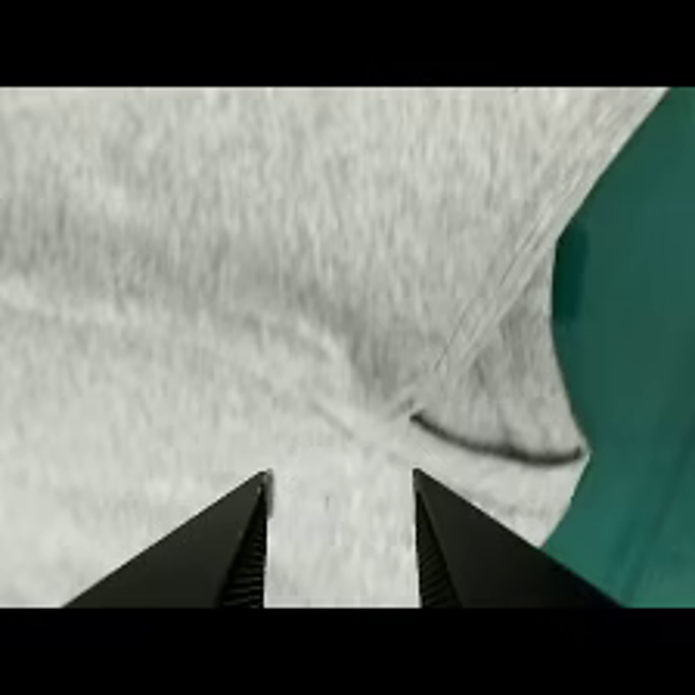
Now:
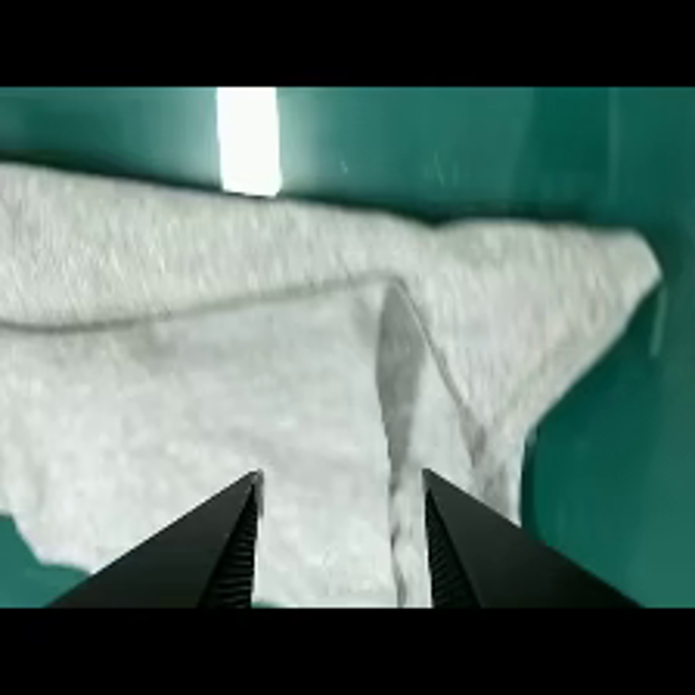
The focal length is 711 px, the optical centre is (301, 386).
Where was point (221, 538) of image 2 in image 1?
on the gripper
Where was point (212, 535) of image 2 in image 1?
on the gripper
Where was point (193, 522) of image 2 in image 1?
on the gripper
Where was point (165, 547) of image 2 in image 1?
on the gripper
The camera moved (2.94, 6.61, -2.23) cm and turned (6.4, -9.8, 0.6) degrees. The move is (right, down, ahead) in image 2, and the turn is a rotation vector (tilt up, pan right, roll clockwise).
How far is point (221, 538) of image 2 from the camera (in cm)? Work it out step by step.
In image 1: it moves with the camera, so can't triangulate
Estimated depth ≈ 12.8 cm
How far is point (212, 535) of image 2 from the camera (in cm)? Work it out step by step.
In image 1: it moves with the camera, so can't triangulate
Estimated depth ≈ 12.8 cm
